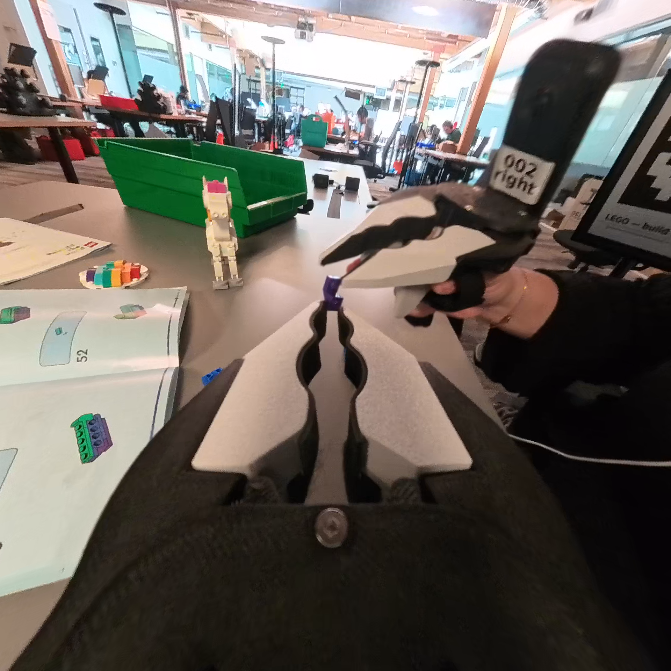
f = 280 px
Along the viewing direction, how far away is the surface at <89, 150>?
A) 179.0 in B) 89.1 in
A) 179.0 in
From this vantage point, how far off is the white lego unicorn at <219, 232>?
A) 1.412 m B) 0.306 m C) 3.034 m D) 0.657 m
B) 0.306 m
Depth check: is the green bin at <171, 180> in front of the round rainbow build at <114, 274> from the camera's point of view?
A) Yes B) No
B) No
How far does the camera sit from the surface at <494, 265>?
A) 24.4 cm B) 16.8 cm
B) 16.8 cm
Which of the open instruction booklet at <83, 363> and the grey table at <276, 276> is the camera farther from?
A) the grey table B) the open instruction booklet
A) the grey table
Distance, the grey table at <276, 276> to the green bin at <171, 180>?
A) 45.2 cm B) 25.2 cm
B) 25.2 cm
